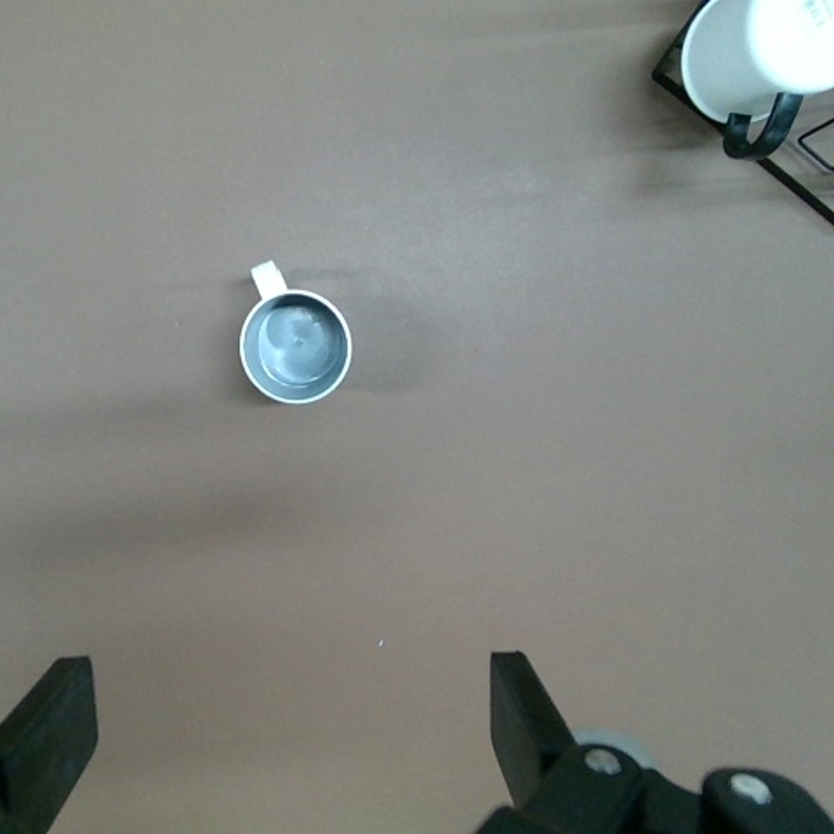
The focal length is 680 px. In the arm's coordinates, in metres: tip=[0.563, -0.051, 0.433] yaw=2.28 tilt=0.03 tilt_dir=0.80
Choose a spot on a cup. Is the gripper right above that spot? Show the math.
Cup: at (294, 339)
Going straight down, the gripper lands at: (321, 417)
Error right in the image ≈ -0.022 m
Error up in the image ≈ 0.069 m
Image right, in the arm's axes = (cos(yaw), sin(yaw)) = (cos(2.28), sin(2.28)) = (-0.651, 0.759)
Image up, in the arm's axes = (-sin(yaw), cos(yaw)) = (-0.759, -0.651)
Move = error right × image right + error up × image up = -0.022 × (-0.651, 0.759) + 0.069 × (-0.759, -0.651) = (-0.038, -0.062) m
Target = tip + move = (0.563, -0.051) + (-0.038, -0.062) = (0.525, -0.113) m
Length of the move = √((-0.038)² + (-0.062)²) = 0.073 m
Lined up (within 0.02 m)? 0.073 ≥ 0.02, so no
